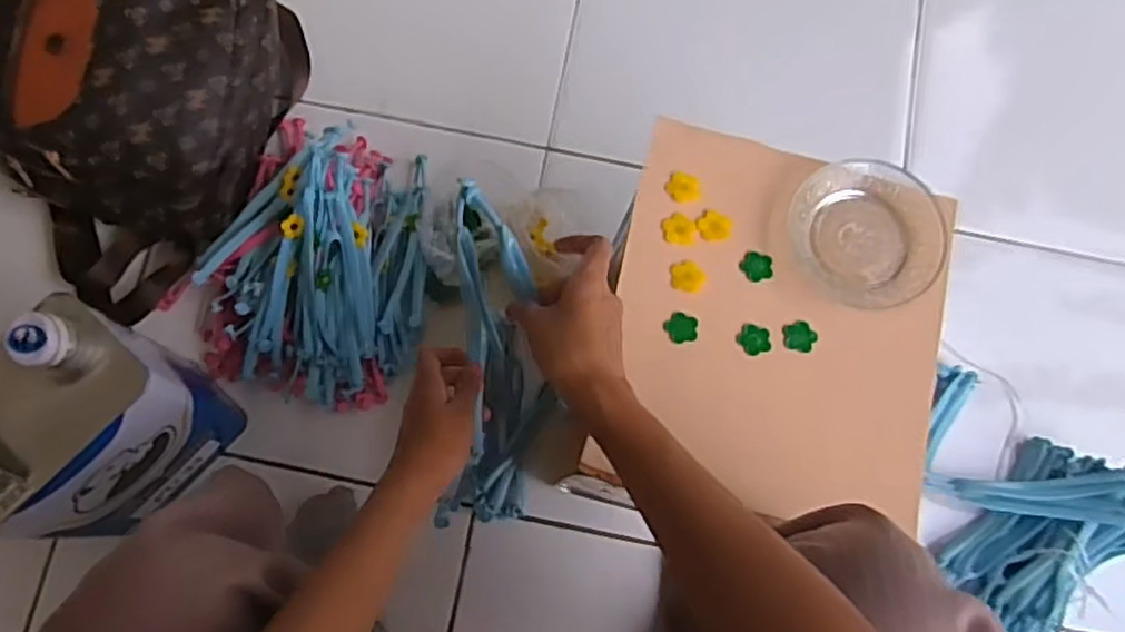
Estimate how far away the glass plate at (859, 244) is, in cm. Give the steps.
Edge pixels: (787, 232), (951, 232)
Real size ≈ 12.2 cm
Apparent size = 951 − 787 = 164 px
Focal length ≈ 780 px
Distance = focal length × real size / apparent size = 780 × 12.2 / 164 = 58.0 cm
